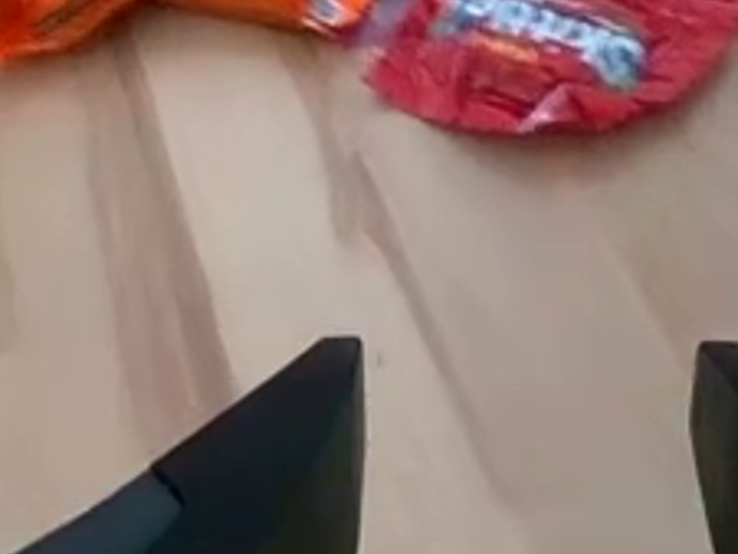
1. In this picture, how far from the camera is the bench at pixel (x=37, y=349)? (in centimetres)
About 26.3 centimetres.
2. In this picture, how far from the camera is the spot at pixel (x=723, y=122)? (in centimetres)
About 26.4 centimetres.
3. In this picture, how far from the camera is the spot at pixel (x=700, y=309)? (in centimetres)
About 23.8 centimetres.
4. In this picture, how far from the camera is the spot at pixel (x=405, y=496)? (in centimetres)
About 22.8 centimetres.
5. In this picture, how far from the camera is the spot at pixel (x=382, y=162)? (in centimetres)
About 27.5 centimetres.
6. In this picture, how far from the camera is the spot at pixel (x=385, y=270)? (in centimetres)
About 25.8 centimetres.
